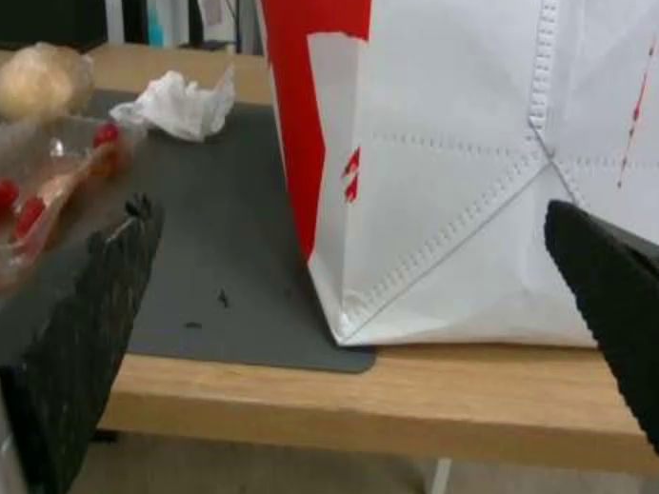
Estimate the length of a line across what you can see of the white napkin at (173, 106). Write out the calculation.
Actual size ≈ 13.6 cm
Opposite edges: (110, 112), (234, 102)
Apparent size = sqrt((234 - 110)^2 + (112 - 102)^2) = 124 px
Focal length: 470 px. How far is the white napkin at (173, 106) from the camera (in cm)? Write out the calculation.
Distance = focal length * actual size / apparent size = 470 * 13.6 / 124 = 51.5 cm
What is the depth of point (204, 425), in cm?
25.6
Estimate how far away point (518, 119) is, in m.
0.243
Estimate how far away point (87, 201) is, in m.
0.388
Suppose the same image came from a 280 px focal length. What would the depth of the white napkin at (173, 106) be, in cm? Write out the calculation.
Distance = focal length * actual size / apparent size = 280 * 13.6 / 124 = 30.7 cm
